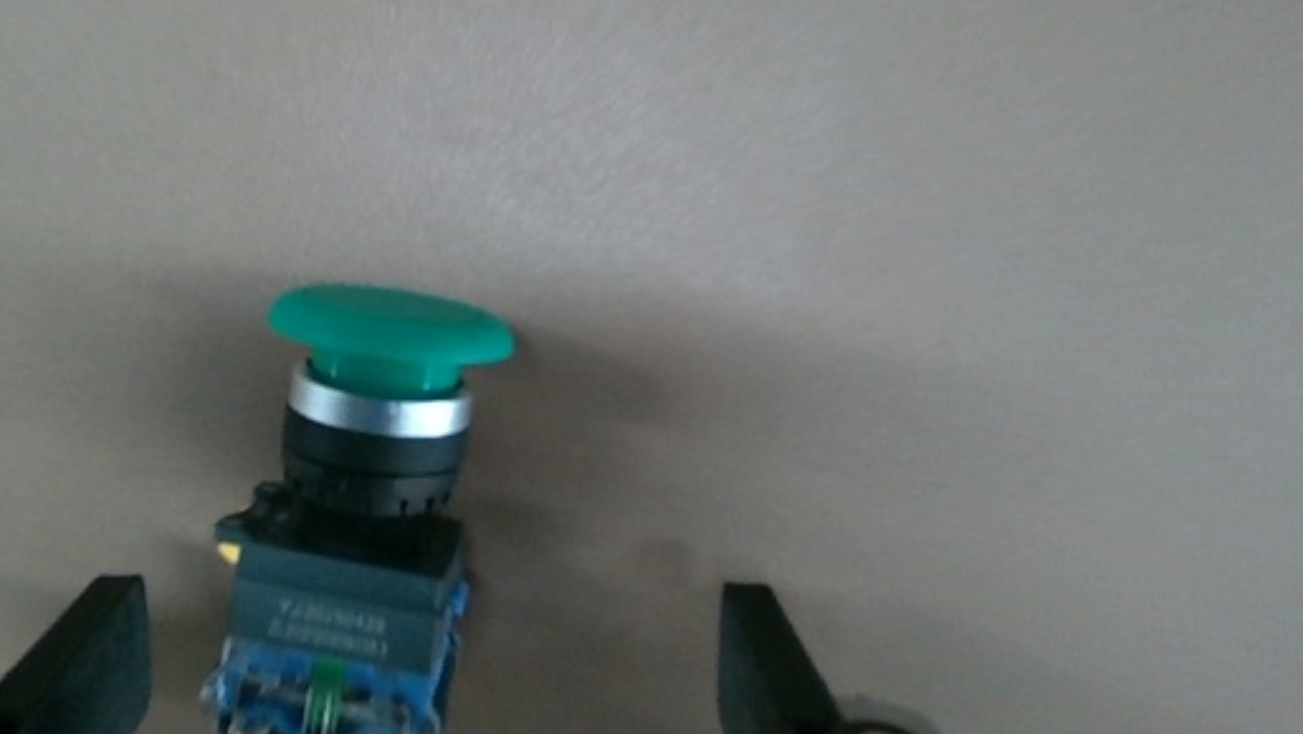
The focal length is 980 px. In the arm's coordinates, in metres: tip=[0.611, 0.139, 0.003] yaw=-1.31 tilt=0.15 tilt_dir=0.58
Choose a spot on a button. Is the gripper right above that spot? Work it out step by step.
Button: pixel (355, 499)
Where the gripper would land: (442, 608)
Offset right in the picture ≈ -0.012 m
Offset up in the picture ≈ 0.022 m
Picture right, in the arm's axes = (cos(yaw), sin(yaw)) = (cos(-1.31), sin(-1.31)) = (0.258, -0.966)
Picture up, in the arm's axes = (-sin(yaw), cos(yaw)) = (0.966, 0.258)
Move = offset right · picture right + offset up · picture up = -0.012 · (0.258, -0.966) + 0.022 · (0.966, 0.258) = (0.018, 0.017) m
New position = tip + move = (0.611, 0.139) + (0.018, 0.017) = (0.629, 0.156) m
Distance to move = √(0.018² + 0.017²) = 0.025 m
Lined up (within 0.02 m)? 0.025 ≥ 0.02, so no
